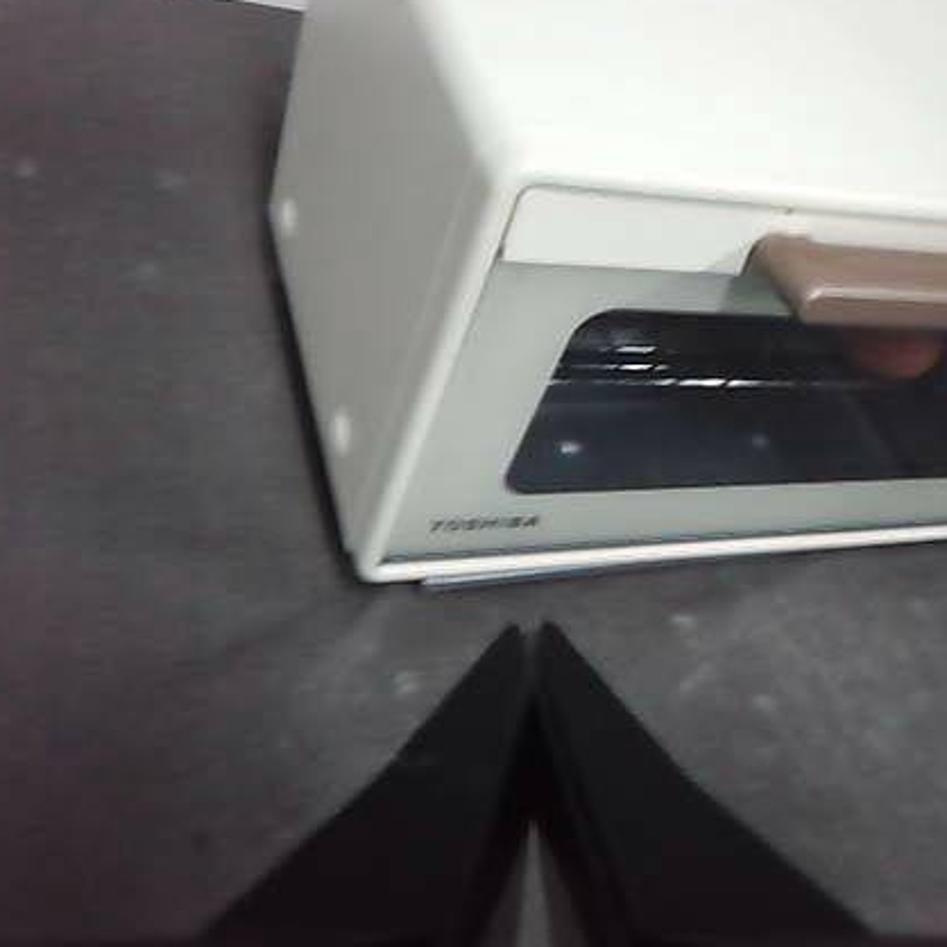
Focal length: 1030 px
The oven is the target. How far do I shift sideways and vertically to align? Reply in plain English.

Depth aside, aligning with the oven needs a move of 4.1 cm to the right and 2.8 cm up.

